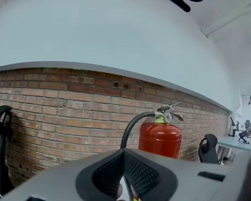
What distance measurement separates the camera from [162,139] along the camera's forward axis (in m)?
0.186

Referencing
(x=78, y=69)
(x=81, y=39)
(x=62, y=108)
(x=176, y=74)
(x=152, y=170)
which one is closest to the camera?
(x=152, y=170)

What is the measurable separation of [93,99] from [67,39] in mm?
425

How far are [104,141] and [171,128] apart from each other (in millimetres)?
475

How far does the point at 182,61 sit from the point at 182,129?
2.153 ft

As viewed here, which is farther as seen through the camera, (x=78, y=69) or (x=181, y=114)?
(x=181, y=114)

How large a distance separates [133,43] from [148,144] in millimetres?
577

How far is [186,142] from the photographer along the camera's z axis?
0.768 m

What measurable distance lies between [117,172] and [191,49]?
1156 millimetres

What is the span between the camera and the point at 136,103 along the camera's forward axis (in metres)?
0.632

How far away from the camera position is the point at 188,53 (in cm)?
67.6

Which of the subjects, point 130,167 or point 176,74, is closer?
point 130,167

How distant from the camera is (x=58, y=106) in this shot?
0.470m

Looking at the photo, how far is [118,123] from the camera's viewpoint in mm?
576

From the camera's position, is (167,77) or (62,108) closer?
(62,108)

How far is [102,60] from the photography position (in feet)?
1.441

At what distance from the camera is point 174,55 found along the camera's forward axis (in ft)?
1.992

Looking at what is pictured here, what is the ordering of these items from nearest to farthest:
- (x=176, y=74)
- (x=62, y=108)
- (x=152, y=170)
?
(x=152, y=170) → (x=62, y=108) → (x=176, y=74)

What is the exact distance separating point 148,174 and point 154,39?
2.482 feet

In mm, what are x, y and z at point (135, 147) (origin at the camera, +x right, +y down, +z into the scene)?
(77, 363, 589)

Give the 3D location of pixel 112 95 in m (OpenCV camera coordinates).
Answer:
(-0.088, -0.038, 0.587)

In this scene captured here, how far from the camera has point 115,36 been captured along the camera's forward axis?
472 millimetres

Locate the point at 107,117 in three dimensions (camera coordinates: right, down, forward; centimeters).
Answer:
(-12.4, 12.0, 55.8)
